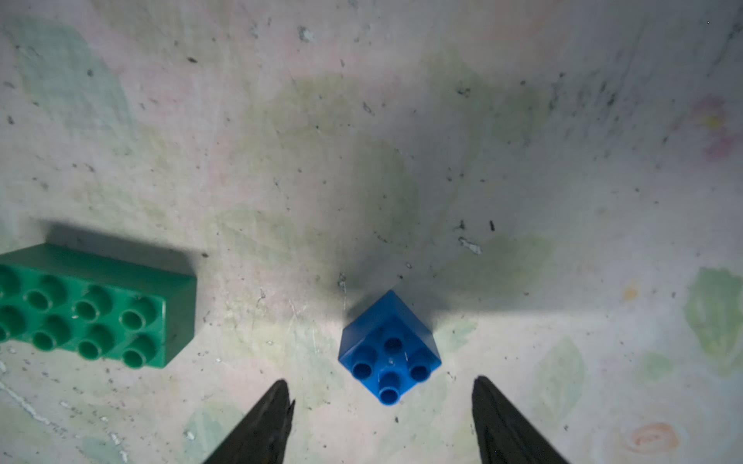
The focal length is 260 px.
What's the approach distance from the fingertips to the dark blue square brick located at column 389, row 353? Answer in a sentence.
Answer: In the gripper's forward direction, the gap from the tips to the dark blue square brick located at column 389, row 353 measures 0.014 m.
